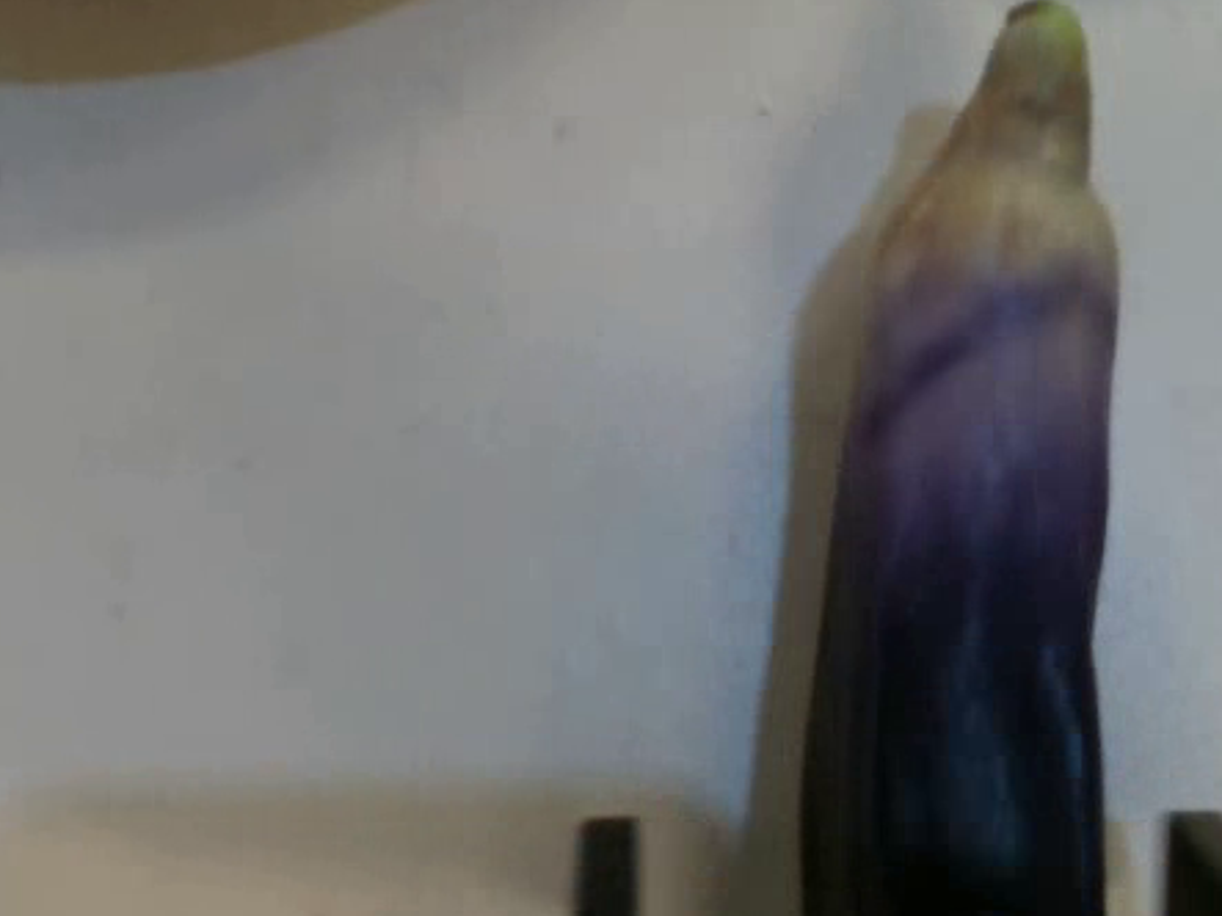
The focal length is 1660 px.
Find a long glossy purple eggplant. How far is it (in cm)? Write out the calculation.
Position in the image: (961, 699)
Edge pixels: (829, 580), (1099, 577)
Size in the image = √((1099 − 829)² + (580 − 577)²) = 270 px
True size ≈ 3.0 cm
Distance = focal length × true size ÷ size in the image = 1660 × 3.0 ÷ 270 = 18.4 cm
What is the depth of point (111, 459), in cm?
21.6
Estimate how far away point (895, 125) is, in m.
0.222
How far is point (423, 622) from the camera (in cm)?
21.6
